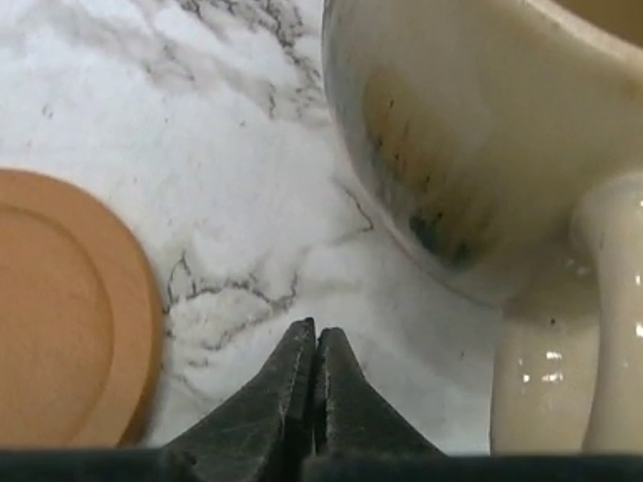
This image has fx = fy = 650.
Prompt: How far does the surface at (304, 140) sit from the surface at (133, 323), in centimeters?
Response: 6.5 cm

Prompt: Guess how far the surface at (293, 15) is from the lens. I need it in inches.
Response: 7.5 in

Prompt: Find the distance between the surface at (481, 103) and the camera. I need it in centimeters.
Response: 8.0 cm

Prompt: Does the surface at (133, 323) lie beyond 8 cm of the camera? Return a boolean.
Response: True

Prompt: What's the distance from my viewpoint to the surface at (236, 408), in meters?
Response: 0.101 m

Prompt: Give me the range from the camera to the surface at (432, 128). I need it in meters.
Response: 0.088 m

